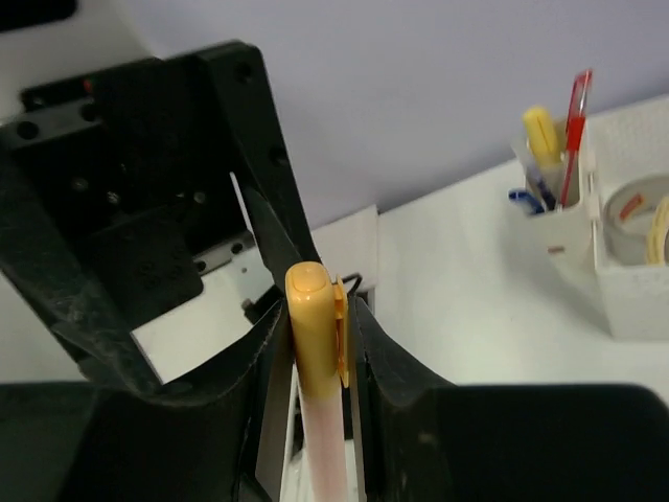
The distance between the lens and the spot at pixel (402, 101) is 57.7cm.
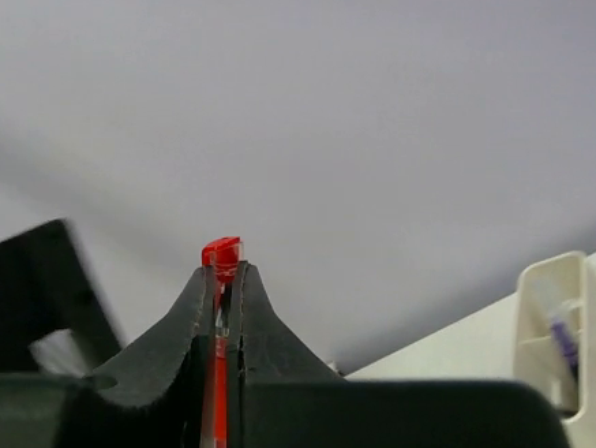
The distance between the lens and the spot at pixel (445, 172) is 55.6cm.
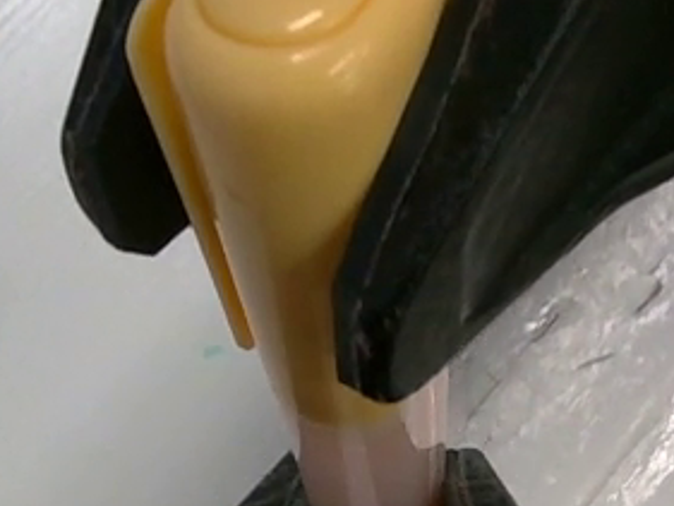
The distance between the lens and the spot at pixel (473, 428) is 37.7cm.
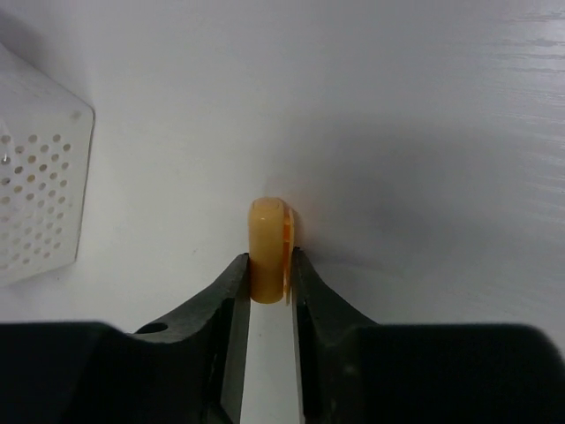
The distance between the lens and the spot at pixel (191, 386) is 6.2cm.
